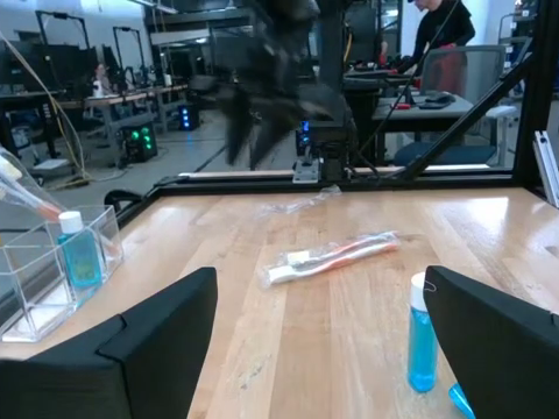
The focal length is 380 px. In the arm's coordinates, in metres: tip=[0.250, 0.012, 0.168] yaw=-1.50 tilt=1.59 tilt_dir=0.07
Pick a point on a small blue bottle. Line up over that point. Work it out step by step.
Small blue bottle: at (77, 242)
Going straight down, the gripper lands: below the picture
Gap right in the picture ≈ -0.245 m
Gap up in the picture ≈ 0.278 m
Picture right, in the arm's axes = (cos(yaw), sin(yaw)) = (cos(-1.50), sin(-1.50)) = (0.071, -0.997)
Picture up, in the arm's axes = (-sin(yaw), cos(yaw)) = (0.997, 0.071)
Move = gap right · picture right + gap up · picture up = -0.245 · (0.071, -0.997) + 0.278 · (0.997, 0.071) = (0.260, 0.264) m
New position = tip + move = (0.250, 0.012) + (0.260, 0.264) = (0.510, 0.276) m
Distance to move = √(0.260² + 0.264²) = 0.371 m
Lined up already (within 0.02 m)? 0.371 ≥ 0.02, so no
